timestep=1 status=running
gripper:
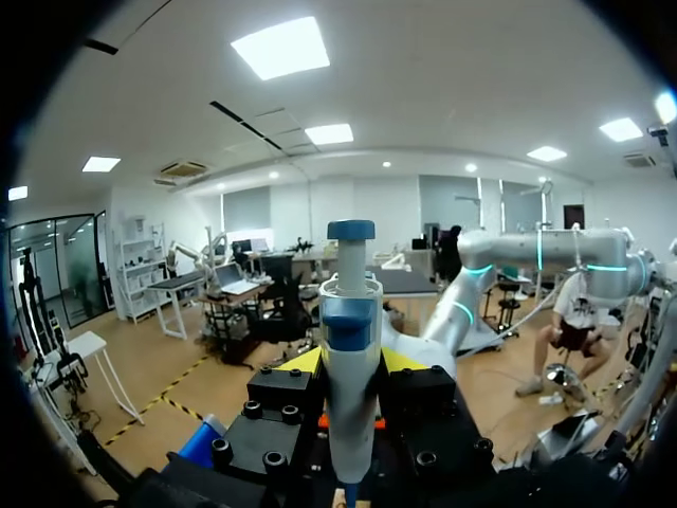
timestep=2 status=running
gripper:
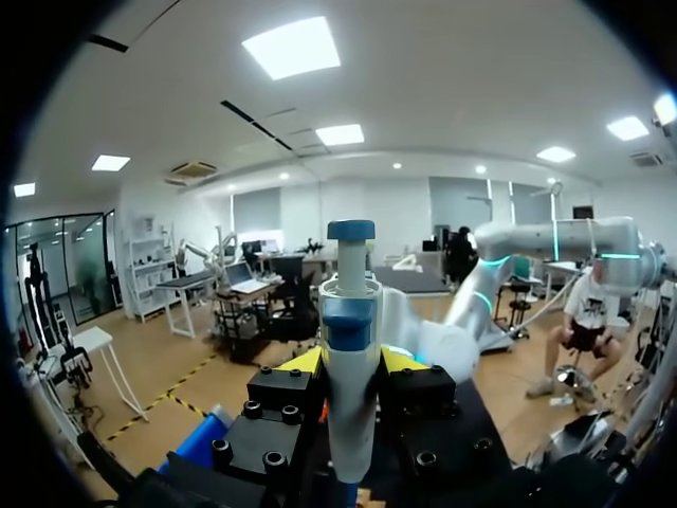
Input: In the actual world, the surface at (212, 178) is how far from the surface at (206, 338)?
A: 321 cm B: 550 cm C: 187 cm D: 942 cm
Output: A
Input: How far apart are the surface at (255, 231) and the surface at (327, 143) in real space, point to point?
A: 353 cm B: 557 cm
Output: A
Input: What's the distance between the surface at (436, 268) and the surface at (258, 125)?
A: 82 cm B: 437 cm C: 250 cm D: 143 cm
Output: B
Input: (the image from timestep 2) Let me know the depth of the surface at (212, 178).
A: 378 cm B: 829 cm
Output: A
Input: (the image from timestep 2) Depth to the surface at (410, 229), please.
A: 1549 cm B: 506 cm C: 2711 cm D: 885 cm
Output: B
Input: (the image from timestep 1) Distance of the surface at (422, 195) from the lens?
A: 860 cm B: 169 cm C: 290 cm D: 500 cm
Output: D
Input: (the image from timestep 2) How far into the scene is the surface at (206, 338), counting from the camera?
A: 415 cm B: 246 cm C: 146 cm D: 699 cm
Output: B
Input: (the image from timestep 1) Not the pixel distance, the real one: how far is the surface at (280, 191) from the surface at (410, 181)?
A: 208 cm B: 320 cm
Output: B
